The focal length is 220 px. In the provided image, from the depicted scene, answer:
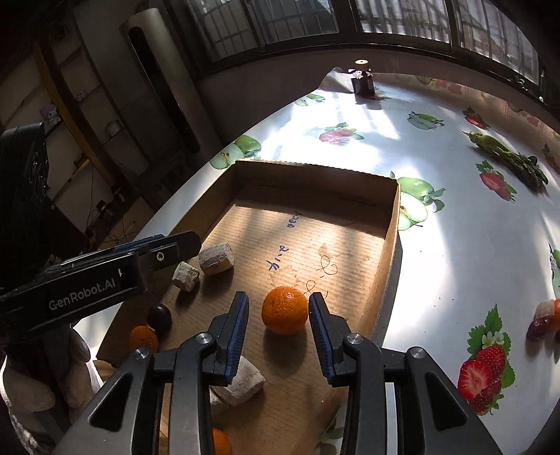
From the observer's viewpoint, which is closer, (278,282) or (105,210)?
(278,282)

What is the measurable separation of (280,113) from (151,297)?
1.304 feet

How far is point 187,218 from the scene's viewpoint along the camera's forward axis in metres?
0.232

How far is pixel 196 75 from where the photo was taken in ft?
4.451

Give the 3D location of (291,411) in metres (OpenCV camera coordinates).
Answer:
(0.011, 0.122, 0.120)

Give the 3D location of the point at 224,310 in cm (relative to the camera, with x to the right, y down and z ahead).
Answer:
(-4.7, 6.2, 18.3)

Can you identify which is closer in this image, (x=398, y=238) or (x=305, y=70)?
(x=398, y=238)

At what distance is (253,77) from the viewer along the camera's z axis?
120.7cm

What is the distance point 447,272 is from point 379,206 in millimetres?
97

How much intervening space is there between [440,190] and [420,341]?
178 mm

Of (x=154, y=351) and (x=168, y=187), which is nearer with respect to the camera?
(x=154, y=351)

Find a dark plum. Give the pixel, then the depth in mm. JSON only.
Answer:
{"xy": [159, 317], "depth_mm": 179}

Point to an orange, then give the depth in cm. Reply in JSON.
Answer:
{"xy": [285, 310], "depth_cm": 13.6}

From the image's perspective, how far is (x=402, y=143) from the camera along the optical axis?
0.265 m

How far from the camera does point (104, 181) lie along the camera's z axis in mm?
1337

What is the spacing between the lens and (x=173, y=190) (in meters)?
1.541

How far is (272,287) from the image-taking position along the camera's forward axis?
0.185 metres

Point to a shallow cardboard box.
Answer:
(392, 224)

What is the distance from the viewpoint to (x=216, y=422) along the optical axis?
0.401ft

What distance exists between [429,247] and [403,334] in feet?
0.285
